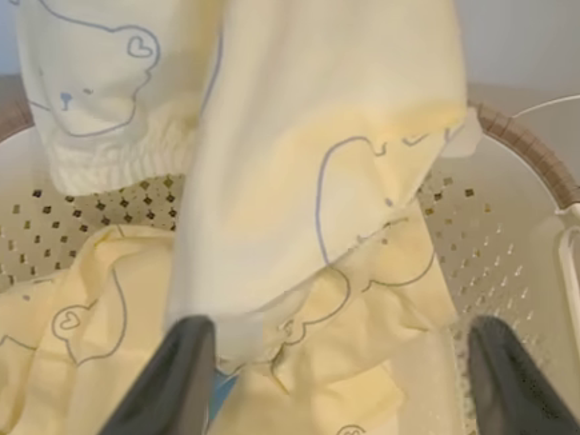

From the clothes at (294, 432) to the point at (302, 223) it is 20.6 cm.
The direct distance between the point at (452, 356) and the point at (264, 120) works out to 25.0 cm.
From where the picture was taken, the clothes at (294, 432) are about 37.7 cm away.
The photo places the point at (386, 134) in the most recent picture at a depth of 22.2 cm.
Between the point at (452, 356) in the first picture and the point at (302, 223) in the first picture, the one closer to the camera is the point at (302, 223) in the first picture.
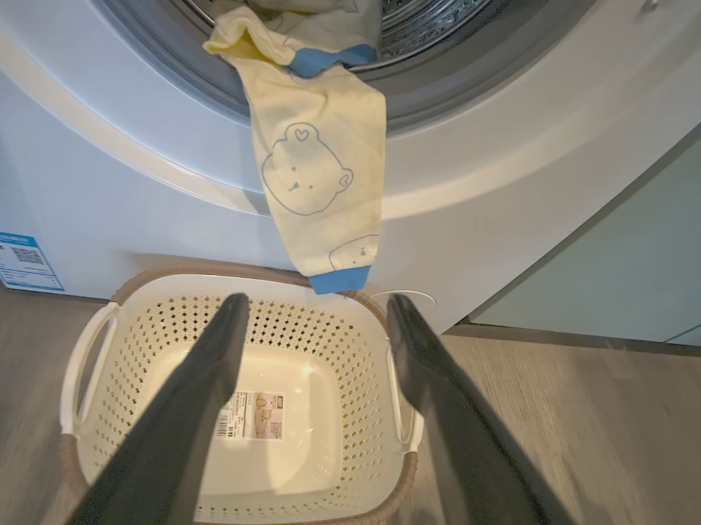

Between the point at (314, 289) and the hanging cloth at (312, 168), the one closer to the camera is the hanging cloth at (312, 168).
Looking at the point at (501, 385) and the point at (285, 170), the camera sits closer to the point at (285, 170).
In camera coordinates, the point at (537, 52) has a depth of 24.1 cm.
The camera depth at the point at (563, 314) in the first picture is 29.8 cm.
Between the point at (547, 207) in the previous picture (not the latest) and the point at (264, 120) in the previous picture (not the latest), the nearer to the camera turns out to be the point at (264, 120) in the previous picture (not the latest).
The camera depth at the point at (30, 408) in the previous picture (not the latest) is 27.7 cm.
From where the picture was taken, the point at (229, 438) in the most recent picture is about 40.6 cm away.
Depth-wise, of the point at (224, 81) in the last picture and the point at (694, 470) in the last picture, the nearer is the point at (224, 81) in the last picture.
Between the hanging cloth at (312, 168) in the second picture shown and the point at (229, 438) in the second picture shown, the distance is 32.7 cm.
